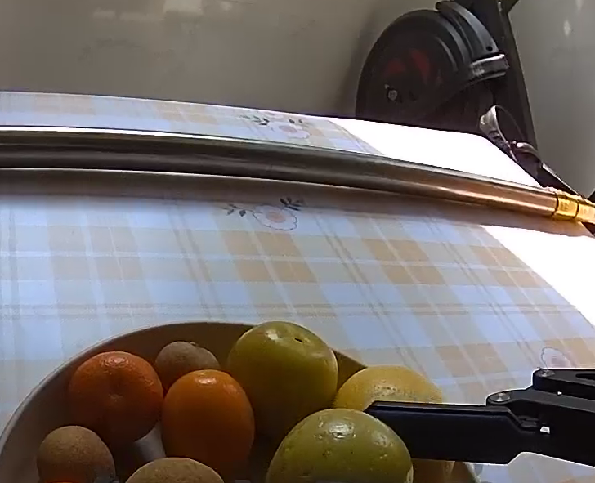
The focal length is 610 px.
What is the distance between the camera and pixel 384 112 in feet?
4.96

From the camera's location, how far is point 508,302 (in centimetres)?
43.3

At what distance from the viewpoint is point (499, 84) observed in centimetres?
122.2

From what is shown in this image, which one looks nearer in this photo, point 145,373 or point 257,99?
point 145,373

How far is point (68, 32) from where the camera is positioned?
1337 mm

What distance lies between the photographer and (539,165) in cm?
101.7

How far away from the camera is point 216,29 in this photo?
1.51m

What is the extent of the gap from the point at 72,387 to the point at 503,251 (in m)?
0.39

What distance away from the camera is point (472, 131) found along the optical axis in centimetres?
126.6

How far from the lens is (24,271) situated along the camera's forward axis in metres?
0.29

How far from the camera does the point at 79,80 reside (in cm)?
142.3

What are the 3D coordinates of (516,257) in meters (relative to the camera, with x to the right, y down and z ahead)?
(0.188, 0.008, 0.500)

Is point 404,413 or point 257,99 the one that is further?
point 257,99

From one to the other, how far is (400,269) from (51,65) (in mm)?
1236

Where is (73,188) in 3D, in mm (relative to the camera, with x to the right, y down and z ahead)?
(-138, -36, 367)

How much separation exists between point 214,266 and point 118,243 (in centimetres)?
5.7

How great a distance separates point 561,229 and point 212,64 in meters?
1.17

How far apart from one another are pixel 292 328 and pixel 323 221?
0.19 metres

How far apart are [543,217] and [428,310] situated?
28.5 centimetres

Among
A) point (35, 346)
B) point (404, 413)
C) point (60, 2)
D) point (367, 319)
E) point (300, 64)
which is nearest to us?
point (404, 413)

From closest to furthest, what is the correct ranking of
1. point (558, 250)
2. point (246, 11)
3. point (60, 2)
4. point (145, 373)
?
1. point (145, 373)
2. point (558, 250)
3. point (60, 2)
4. point (246, 11)

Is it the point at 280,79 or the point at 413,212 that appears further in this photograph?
the point at 280,79

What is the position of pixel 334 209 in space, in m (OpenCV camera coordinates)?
(0.028, -0.024, 0.453)
